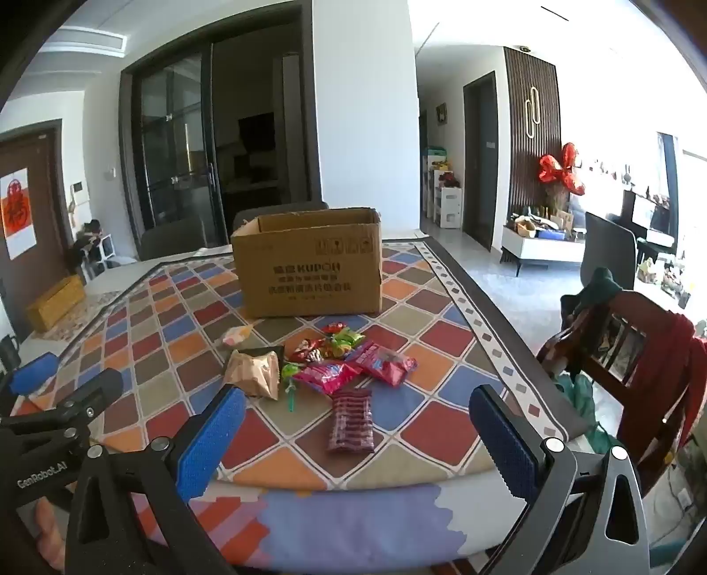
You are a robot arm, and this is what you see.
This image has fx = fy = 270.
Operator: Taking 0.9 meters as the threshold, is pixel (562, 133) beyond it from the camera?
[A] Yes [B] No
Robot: [A]
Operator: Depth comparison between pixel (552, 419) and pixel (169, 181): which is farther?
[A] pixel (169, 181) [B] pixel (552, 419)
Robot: [A]
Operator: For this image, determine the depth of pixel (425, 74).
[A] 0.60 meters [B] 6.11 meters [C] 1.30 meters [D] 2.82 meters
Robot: [D]
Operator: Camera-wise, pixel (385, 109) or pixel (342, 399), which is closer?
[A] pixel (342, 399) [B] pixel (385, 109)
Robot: [A]
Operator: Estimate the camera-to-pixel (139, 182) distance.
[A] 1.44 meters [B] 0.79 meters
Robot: [A]
